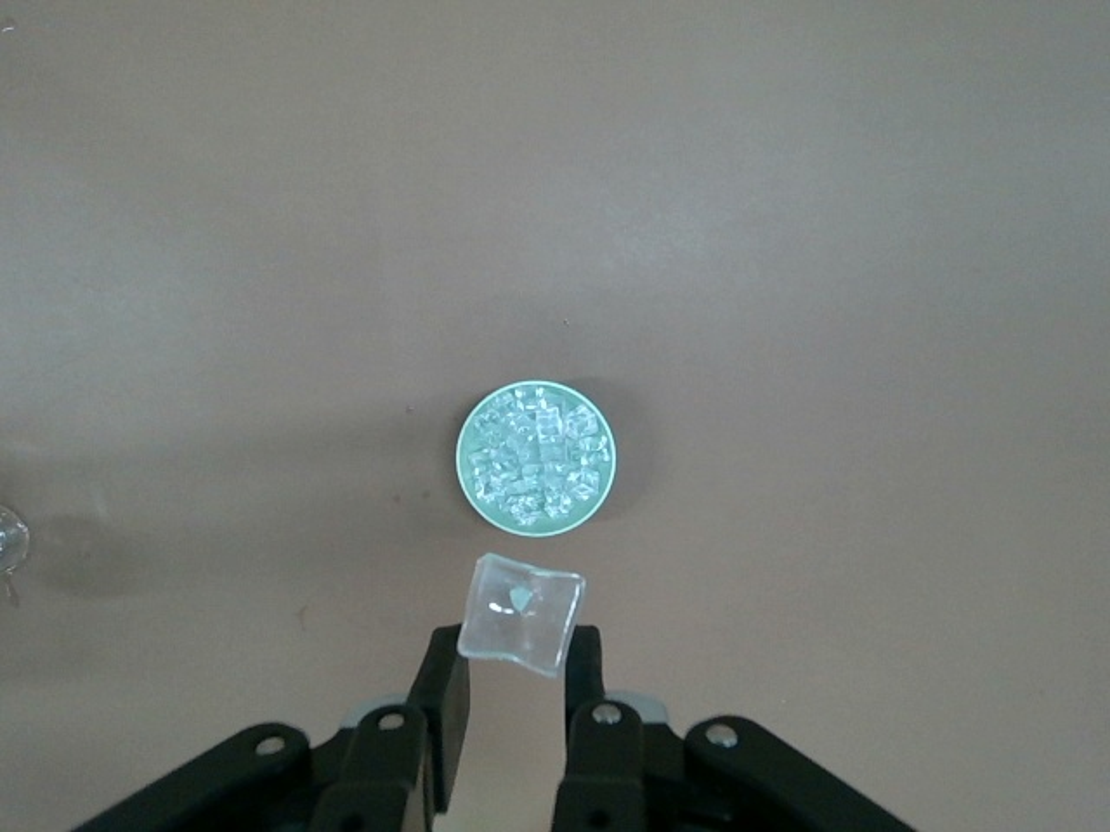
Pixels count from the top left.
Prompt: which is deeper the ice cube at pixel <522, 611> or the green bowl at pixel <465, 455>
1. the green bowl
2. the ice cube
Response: 1.

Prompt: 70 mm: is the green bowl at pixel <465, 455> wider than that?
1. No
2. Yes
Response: 2.

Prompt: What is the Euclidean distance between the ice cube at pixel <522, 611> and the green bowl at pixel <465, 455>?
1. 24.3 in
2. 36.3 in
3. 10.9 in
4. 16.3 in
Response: 4.

